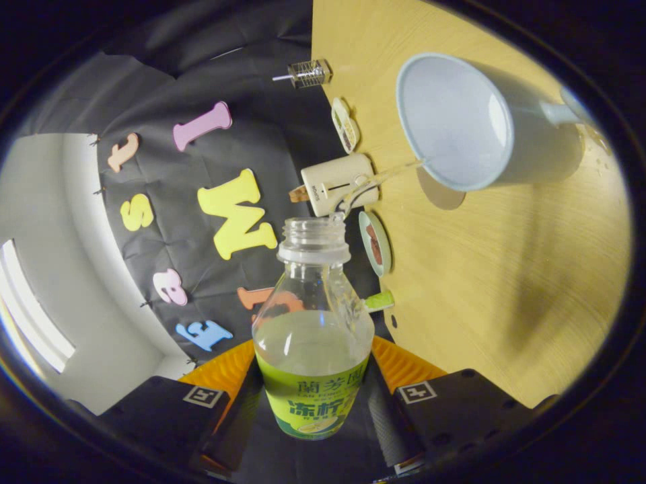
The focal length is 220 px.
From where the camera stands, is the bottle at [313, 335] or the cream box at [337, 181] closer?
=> the bottle
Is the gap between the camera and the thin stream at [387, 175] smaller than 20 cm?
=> no
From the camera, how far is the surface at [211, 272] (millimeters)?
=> approximately 814 mm
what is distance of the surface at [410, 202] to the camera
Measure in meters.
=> approximately 0.349 m
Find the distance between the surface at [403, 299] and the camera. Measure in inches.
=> approximately 19.9 in
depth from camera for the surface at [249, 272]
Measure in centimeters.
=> approximately 80.6 cm
